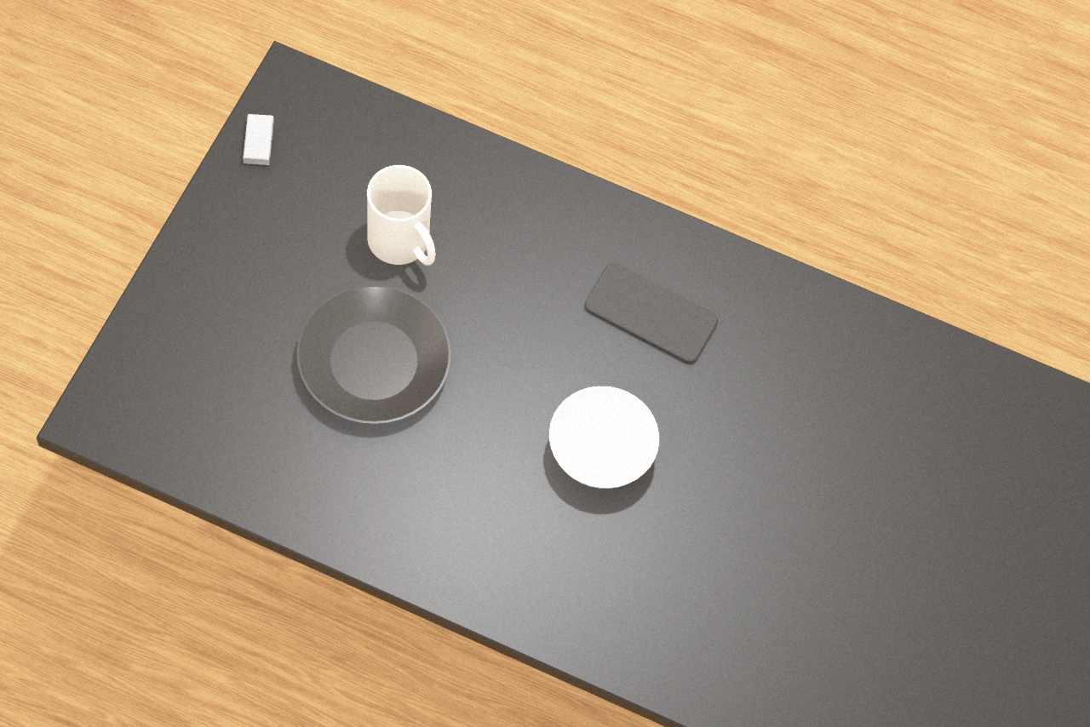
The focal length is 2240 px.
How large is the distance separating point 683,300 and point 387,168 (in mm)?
407

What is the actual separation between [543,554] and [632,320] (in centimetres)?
33.1

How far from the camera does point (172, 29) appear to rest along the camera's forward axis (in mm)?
3793

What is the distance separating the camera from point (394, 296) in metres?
2.783

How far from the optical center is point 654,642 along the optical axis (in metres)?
2.637

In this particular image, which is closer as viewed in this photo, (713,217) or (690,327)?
(690,327)

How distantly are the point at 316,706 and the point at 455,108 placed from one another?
1.056m

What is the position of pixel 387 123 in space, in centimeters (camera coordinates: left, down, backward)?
(20.5, -31.1, -291.1)

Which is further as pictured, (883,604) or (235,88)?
(235,88)

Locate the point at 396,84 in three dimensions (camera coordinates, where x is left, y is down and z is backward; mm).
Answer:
(250, -470, -3778)

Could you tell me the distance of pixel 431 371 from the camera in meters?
2.751

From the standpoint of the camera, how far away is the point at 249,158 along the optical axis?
2.858 metres

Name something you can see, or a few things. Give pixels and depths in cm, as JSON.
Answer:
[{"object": "plate", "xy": [373, 353], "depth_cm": 276.5}, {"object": "mug", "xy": [399, 216], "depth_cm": 285.0}]

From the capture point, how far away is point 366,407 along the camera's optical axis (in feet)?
8.950

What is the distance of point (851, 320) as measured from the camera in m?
2.838

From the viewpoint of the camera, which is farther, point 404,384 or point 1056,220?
point 1056,220

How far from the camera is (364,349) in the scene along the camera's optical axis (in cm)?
276.7

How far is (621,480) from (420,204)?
437 mm
